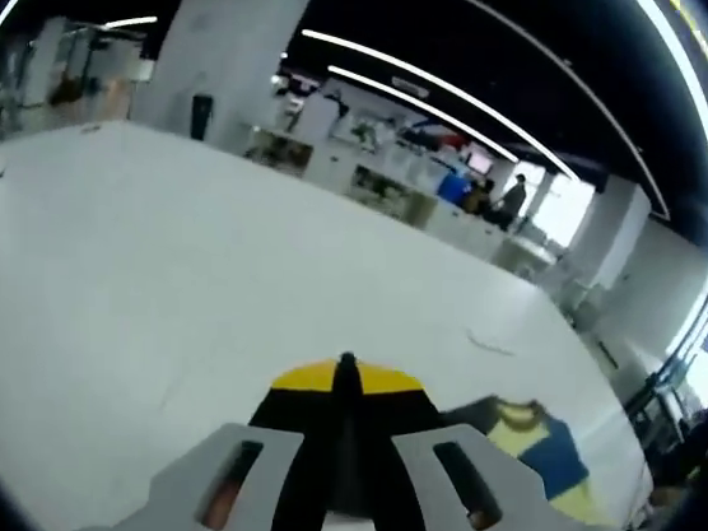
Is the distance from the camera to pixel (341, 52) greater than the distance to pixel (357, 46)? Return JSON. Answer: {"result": true}
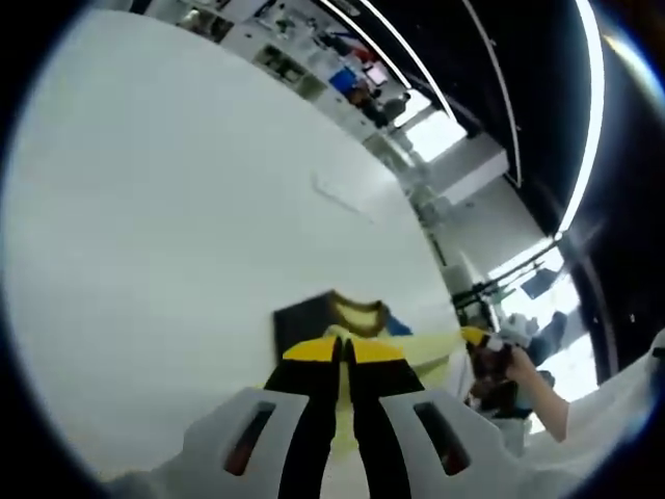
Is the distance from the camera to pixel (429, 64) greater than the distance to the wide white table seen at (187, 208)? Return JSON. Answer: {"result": true}
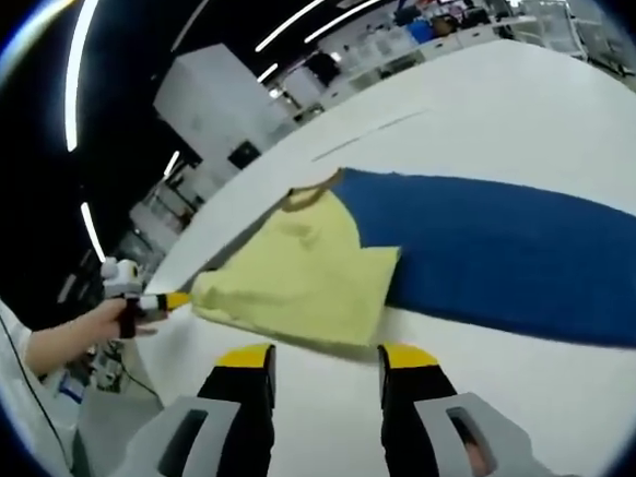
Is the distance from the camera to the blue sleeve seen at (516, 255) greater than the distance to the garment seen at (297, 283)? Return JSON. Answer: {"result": false}
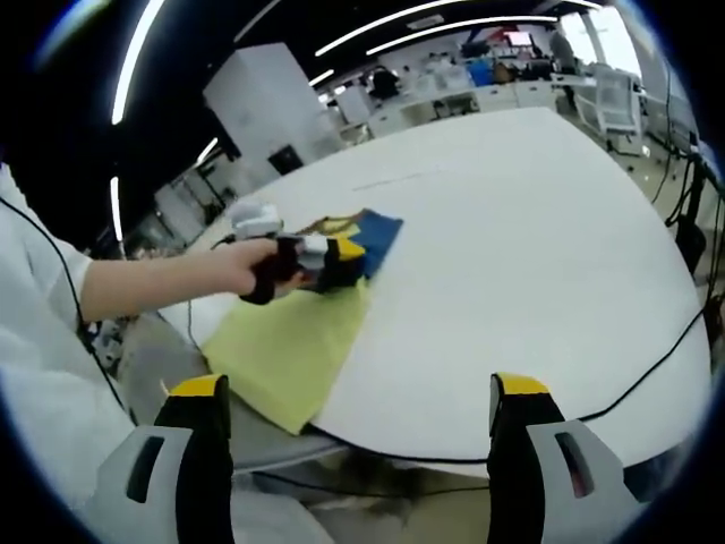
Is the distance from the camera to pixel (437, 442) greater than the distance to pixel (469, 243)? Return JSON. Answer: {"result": false}
